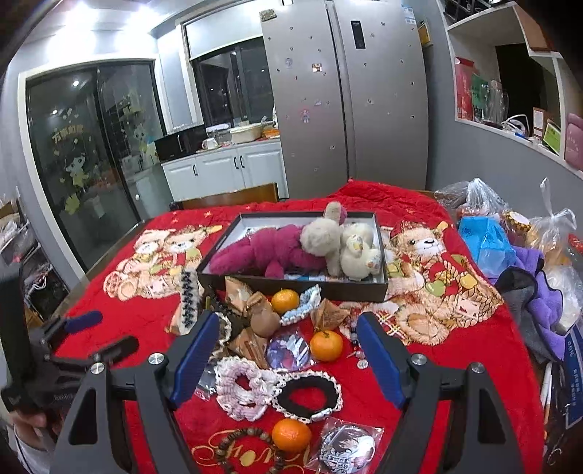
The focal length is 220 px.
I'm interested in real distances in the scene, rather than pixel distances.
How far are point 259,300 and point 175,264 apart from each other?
0.870ft

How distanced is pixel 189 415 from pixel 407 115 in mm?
1447

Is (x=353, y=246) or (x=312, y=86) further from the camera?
(x=312, y=86)

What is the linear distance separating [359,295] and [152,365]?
0.282 meters

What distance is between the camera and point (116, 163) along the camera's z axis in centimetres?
142.0

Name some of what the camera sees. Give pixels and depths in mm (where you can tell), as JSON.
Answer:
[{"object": "bead bracelet", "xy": [248, 449]}, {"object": "magenta plush", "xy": [266, 250], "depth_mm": 353}, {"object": "dark box", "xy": [293, 285], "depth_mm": 316}, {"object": "beige plush", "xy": [343, 244], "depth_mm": 338}, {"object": "blue bag", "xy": [485, 244]}]

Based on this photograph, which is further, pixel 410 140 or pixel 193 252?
pixel 410 140

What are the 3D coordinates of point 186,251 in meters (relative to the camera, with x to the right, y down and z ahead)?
(-0.238, 0.000, 0.492)

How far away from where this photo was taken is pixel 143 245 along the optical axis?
1.817ft

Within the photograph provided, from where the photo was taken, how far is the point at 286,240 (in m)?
0.352

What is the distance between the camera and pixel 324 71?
2.977 ft

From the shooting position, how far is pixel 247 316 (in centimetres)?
30.0

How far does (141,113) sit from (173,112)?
375 mm

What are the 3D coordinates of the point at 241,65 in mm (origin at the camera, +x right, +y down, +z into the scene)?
(-445, -1810, 1589)

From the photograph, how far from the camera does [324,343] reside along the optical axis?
0.241 m

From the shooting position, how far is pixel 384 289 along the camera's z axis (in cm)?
28.7

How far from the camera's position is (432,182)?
112.6 centimetres

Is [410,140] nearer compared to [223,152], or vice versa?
[410,140]
